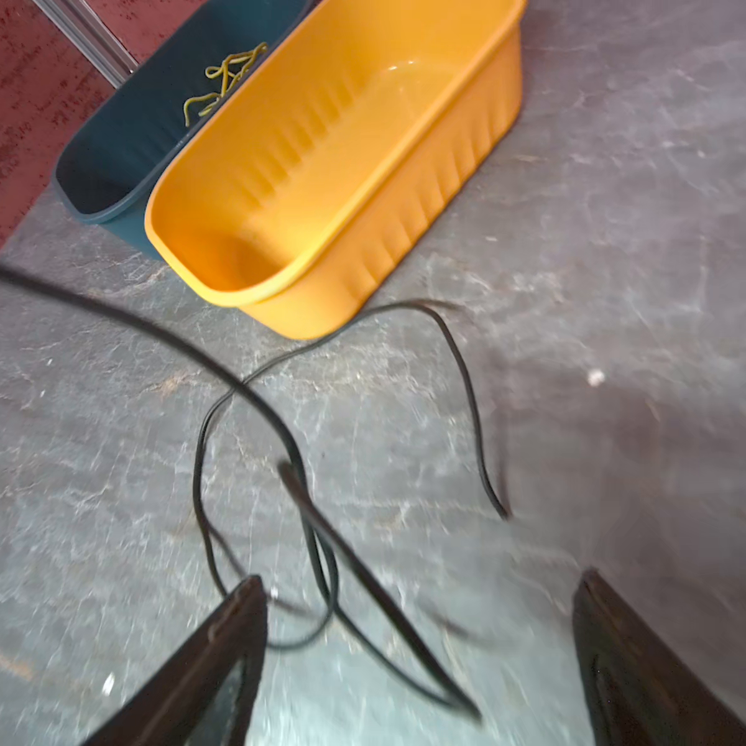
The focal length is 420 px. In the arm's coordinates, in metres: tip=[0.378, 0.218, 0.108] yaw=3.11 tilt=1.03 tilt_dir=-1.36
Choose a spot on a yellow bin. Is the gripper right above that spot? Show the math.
Yellow bin: at (311, 182)
Where the gripper would land: (495, 606)
Error right in the picture ≈ -0.112 m
Error up in the picture ≈ 0.270 m
Picture right, in the arm's axes = (cos(yaw), sin(yaw)) = (cos(3.11), sin(3.11)) = (-1.000, 0.032)
Picture up, in the arm's axes = (-sin(yaw), cos(yaw)) = (-0.032, -1.000)
Move = error right × picture right + error up × picture up = -0.112 × (-1.000, 0.032) + 0.270 × (-0.032, -1.000) = (0.103, -0.274) m
New position = tip + move = (0.378, 0.218) + (0.103, -0.274) = (0.481, -0.056) m
Distance to move = √(0.103² + (-0.274)²) = 0.293 m
Lined up (within 0.02 m)? 0.293 ≥ 0.02, so no
